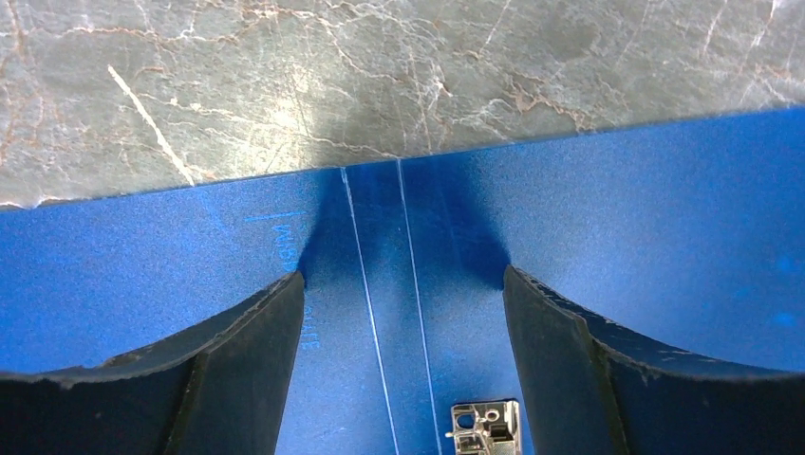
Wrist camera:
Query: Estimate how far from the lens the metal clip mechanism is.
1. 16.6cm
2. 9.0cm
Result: 1. 16.6cm
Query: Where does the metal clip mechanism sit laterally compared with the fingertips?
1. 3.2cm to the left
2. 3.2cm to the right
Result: 2. 3.2cm to the right
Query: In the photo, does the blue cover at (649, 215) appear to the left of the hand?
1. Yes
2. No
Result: 2. No
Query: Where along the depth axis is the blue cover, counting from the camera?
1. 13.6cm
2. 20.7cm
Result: 1. 13.6cm
